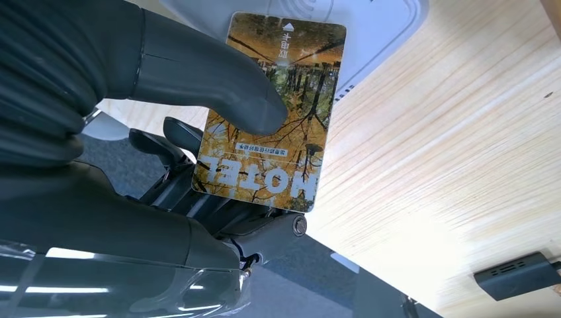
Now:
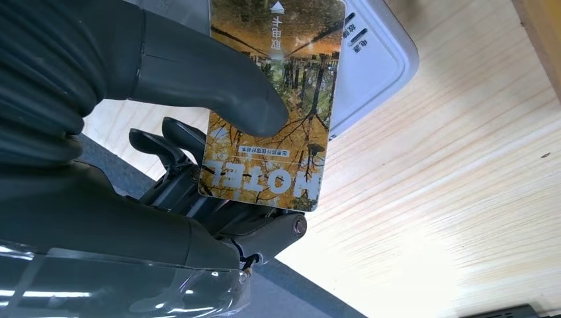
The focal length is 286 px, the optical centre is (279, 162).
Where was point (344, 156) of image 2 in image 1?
[359, 114]
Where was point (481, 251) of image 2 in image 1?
[492, 200]
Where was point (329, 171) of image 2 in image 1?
[344, 130]
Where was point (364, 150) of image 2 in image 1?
[377, 106]
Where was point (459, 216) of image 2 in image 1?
[470, 166]
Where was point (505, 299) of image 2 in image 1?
[517, 248]
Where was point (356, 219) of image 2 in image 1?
[372, 178]
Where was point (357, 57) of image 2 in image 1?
[374, 2]
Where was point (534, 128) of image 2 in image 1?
[537, 67]
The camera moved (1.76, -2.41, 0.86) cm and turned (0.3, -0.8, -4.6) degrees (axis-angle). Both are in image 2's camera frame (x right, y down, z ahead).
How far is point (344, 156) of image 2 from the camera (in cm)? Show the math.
In image 1: (359, 114)
Lens distortion: small
With the camera's turn undone = (359, 114) rotated by (-0.3, 0.8, 4.6) degrees = (367, 122)
Parallax in y = 122 − 156 = -34 px
Pixels from centre = 122 − 162 = -40 px
Depth = (focal length × move down − pixels from centre × move ahead) ÷ parallax = (286 × (-2.41) − (-40) × 0.86) ÷ (-34) = (-689.26 − (-34.4)) ÷ (-34) = -654.86 ÷ (-34) = 19.3 cm
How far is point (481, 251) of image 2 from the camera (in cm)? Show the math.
In image 1: (492, 200)
Lens distortion: small
With the camera's turn undone = (492, 200) rotated by (-0.3, 0.8, 4.6) degrees = (495, 219)
Parallax in y = 219 − 251 = -32 px
Pixels from centre = 219 − 162 = 57 px
Depth = (focal length × move down − pixels from centre × move ahead) ÷ parallax = (286 × (-2.41) − 57 × 0.86) ÷ (-32) = (-689.26 − 49.02) ÷ (-32) = -738.28 ÷ (-32) = 23.1 cm
